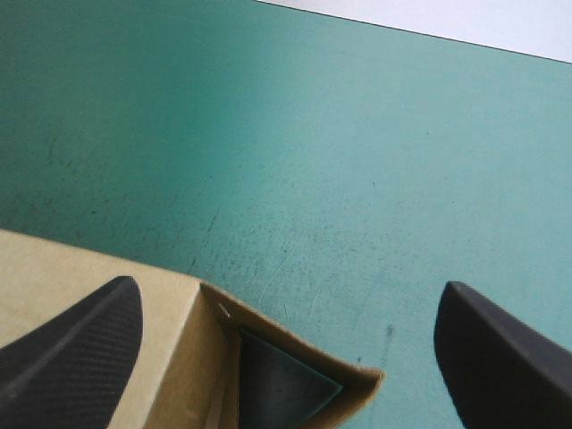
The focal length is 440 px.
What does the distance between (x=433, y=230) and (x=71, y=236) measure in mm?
353

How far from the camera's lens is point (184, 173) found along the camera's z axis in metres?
0.459

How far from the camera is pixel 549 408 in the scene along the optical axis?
0.074 m

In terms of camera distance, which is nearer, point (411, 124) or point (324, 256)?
point (324, 256)

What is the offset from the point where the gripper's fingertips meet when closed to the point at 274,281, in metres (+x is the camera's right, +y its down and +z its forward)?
(-0.011, 0.050, 0.293)

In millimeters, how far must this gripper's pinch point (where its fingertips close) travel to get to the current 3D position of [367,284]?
306

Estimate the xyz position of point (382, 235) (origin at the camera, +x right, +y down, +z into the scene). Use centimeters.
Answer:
(9.6, 4.1, 43.2)

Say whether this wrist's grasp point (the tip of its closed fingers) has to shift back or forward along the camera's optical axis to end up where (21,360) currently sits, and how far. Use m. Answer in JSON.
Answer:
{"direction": "back", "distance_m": 0.045}

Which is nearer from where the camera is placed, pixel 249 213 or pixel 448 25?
pixel 249 213

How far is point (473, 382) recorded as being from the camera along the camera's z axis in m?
0.102

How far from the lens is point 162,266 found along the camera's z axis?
420 millimetres

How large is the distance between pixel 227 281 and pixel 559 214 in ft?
1.094

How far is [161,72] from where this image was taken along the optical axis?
1.667 ft

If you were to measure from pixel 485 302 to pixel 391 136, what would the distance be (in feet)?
1.272

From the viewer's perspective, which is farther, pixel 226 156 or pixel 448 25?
pixel 448 25

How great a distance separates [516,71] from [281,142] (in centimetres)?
28.7

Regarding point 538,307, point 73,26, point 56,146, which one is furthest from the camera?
point 73,26

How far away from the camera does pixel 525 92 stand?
50.1 cm

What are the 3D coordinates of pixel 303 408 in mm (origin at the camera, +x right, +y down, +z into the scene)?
(15, 179, 369)

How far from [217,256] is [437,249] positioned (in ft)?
0.694

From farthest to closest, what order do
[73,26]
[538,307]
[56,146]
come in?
[73,26]
[56,146]
[538,307]

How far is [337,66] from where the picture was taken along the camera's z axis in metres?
0.515

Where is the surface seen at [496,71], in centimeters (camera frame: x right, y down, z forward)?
(24.4, -14.1, 51.3)

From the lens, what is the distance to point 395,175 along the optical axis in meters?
0.458

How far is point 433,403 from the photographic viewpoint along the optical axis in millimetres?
373

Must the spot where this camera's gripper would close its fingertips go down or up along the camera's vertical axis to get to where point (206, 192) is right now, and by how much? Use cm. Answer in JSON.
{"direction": "up", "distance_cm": 3.3}

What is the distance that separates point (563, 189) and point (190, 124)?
39.3 centimetres
